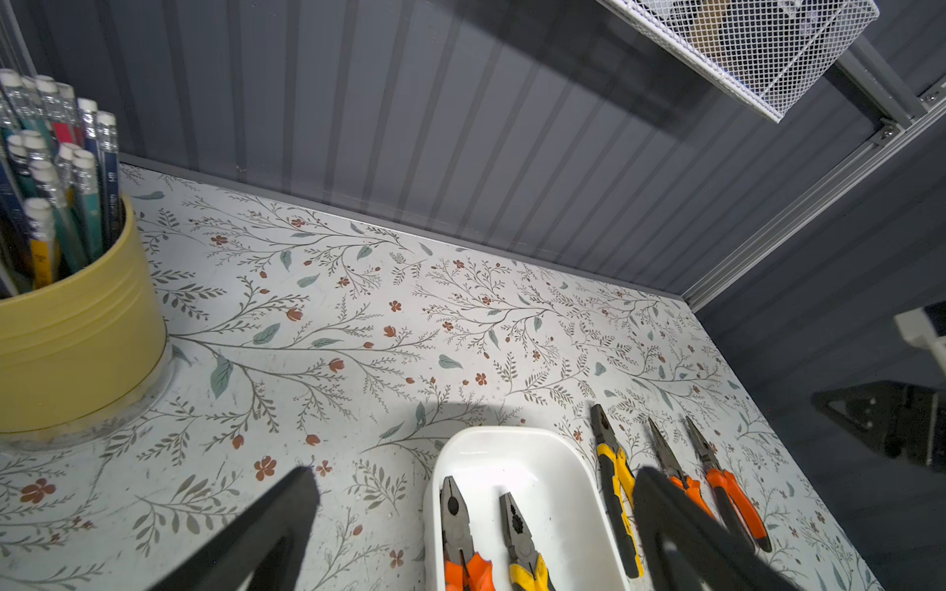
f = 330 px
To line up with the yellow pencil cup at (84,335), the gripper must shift left.
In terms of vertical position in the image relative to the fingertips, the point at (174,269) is further up.
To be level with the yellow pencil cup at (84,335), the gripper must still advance 3.6 in.
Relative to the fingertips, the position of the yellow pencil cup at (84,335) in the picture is higher.
